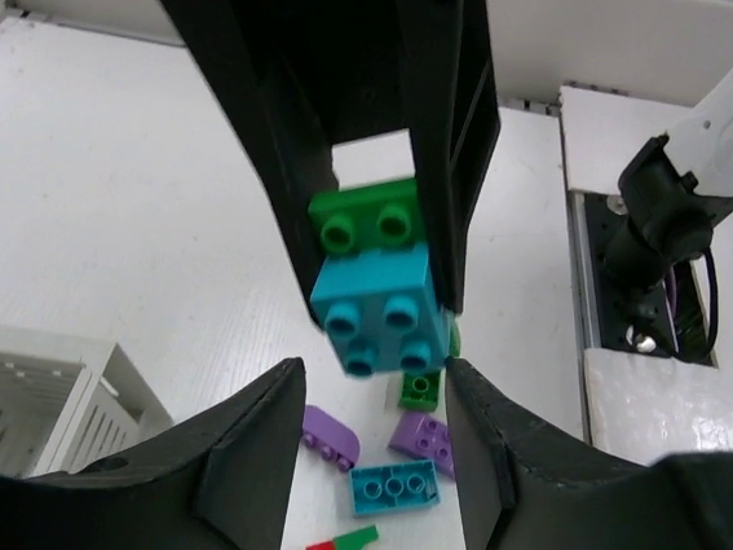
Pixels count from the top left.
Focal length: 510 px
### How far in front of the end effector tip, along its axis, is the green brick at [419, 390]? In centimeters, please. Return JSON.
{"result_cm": 13.5}

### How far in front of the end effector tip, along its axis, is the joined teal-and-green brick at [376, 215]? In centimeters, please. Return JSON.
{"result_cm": 2.6}

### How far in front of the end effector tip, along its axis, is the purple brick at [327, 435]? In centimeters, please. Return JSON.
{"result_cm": 8.4}

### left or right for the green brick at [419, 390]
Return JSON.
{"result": "right"}

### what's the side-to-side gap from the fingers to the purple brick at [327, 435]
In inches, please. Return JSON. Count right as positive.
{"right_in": -1.6}

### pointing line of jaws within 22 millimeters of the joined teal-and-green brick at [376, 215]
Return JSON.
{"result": false}

